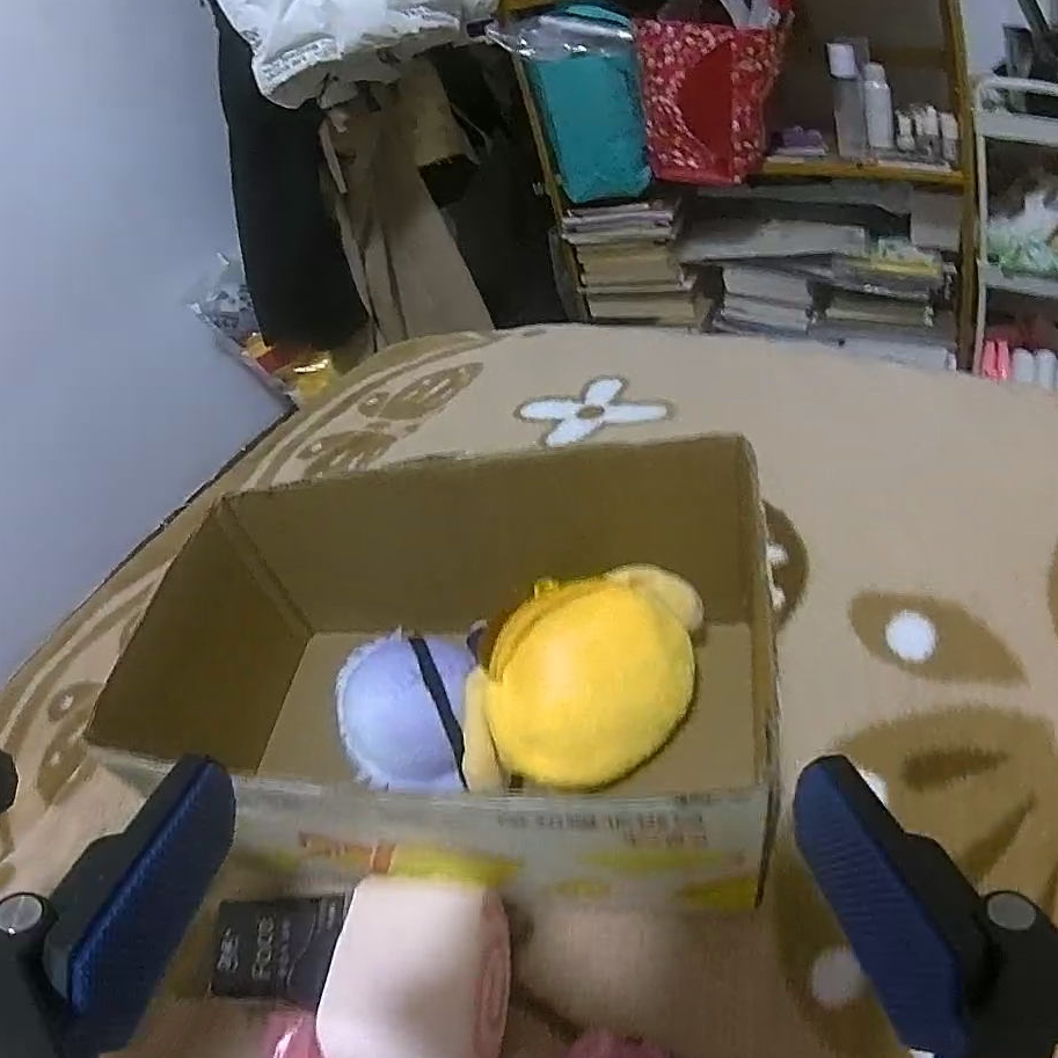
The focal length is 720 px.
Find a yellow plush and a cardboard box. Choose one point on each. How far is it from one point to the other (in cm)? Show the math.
Yellow plush: pixel (584, 684), depth ≈ 26.0 cm
Cardboard box: pixel (294, 574), depth ≈ 35.1 cm
Gap across the image ≈ 14.3 cm
Depth gap = 35.1 − 26.0 = 9.1 cm
Total distance = √(gap across the image² + depth gap²) = √(14.3² + 9.1²) = 16.9 cm
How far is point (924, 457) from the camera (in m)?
0.378
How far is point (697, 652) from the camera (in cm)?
31.8
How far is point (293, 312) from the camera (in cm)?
114.0
